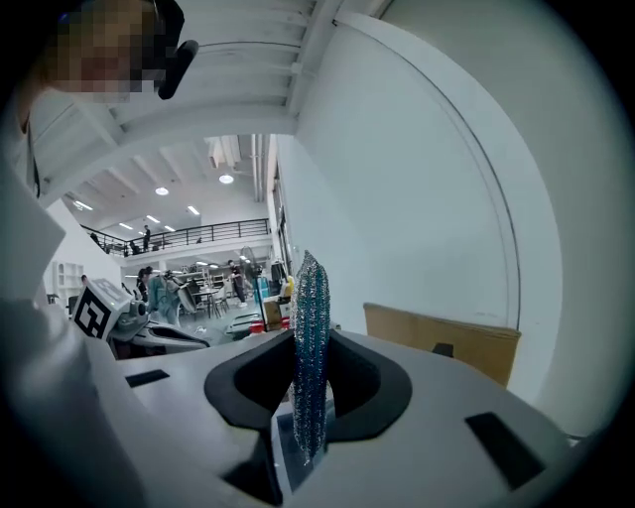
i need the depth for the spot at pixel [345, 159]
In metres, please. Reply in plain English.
The camera is separated from the spot at pixel [345, 159] by 0.706 meters.
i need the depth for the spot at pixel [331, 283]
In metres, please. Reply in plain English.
The camera is separated from the spot at pixel [331, 283] by 1.061 meters.
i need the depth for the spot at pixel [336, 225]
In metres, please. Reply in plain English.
The camera is separated from the spot at pixel [336, 225] by 0.899 meters.
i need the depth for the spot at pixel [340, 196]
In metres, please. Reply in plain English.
The camera is separated from the spot at pixel [340, 196] by 0.814 meters.
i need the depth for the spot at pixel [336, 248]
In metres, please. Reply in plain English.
The camera is separated from the spot at pixel [336, 248] by 0.932 meters.
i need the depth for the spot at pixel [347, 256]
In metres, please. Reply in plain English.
The camera is separated from the spot at pixel [347, 256] by 0.823 meters.
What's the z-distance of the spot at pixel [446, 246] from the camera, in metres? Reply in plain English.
The spot at pixel [446, 246] lies at roughly 0.322 meters from the camera.
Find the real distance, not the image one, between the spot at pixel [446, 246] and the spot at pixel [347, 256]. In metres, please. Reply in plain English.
As the crow flies, the spot at pixel [446, 246] to the spot at pixel [347, 256] is 0.531 meters.
